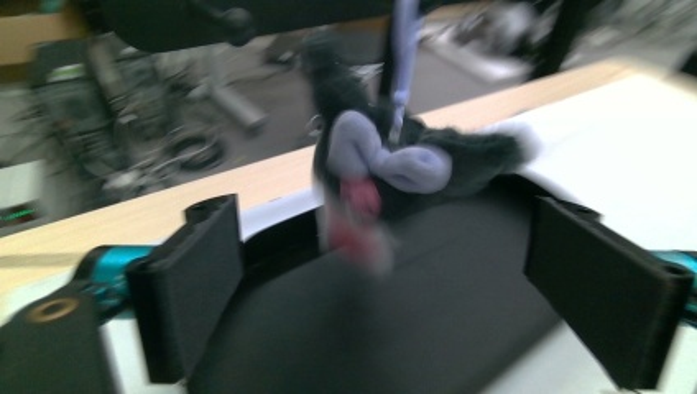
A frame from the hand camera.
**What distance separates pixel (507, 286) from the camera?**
I'd say 25.9 cm.

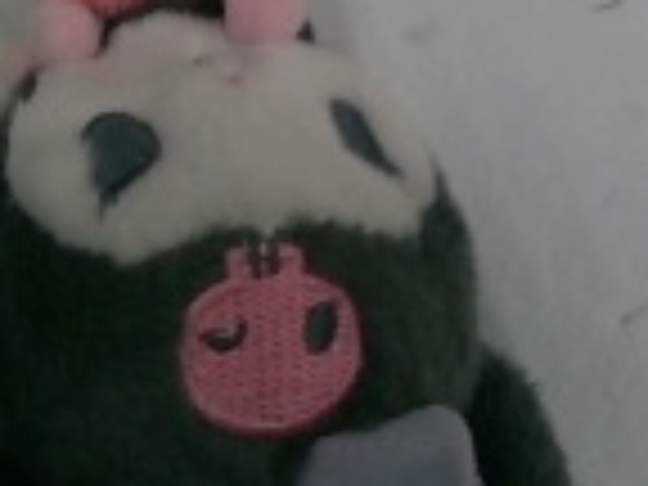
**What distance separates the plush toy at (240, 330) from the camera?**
I'd say 9.5 cm.

